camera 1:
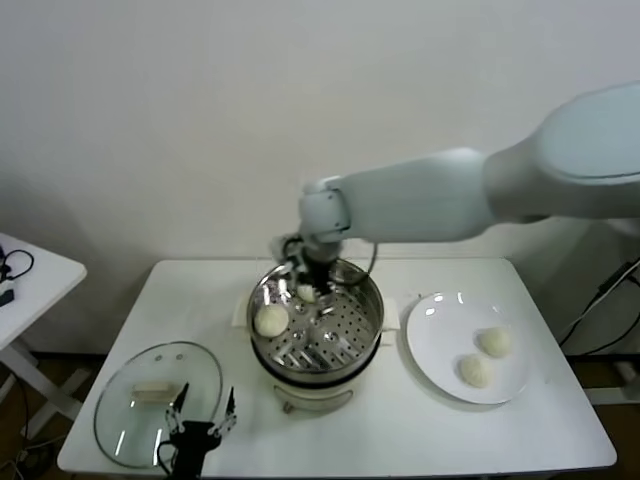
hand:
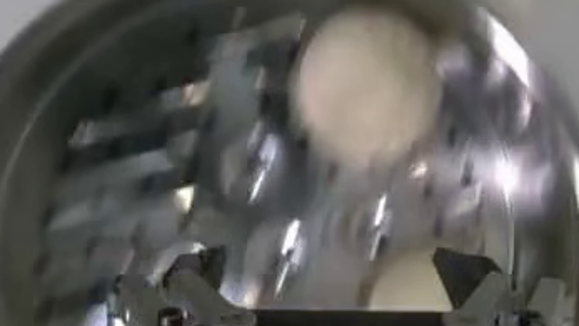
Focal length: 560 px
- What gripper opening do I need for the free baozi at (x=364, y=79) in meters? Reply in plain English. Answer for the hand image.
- In reality, the free baozi at (x=364, y=79) is 0.083 metres wide.
